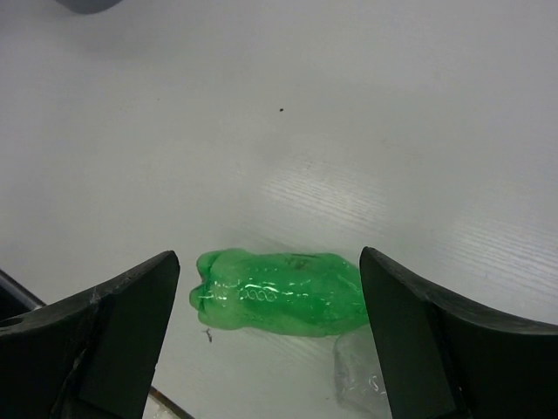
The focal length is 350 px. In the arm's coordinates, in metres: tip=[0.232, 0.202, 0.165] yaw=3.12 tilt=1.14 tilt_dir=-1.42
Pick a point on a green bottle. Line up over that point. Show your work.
Green bottle: at (295, 294)
Going straight down, the gripper lands at: (327, 270)
Gap right in the image ≈ -0.021 m
Gap up in the image ≈ -0.016 m
Image right, in the arm's axes = (cos(yaw), sin(yaw)) = (cos(3.12), sin(3.12)) = (-1.000, 0.022)
Image up, in the arm's axes = (-sin(yaw), cos(yaw)) = (-0.022, -1.000)
Move = gap right × image right + gap up × image up = -0.021 × (-1.000, 0.022) + (-0.016) × (-0.022, -1.000) = (0.021, 0.016) m
New position = tip + move = (0.232, 0.202) + (0.021, 0.016) = (0.253, 0.218) m
Distance to move = √(0.021² + 0.016²) = 0.026 m
Already lined up (within 0.02 m)? 0.026 ≥ 0.02, so no
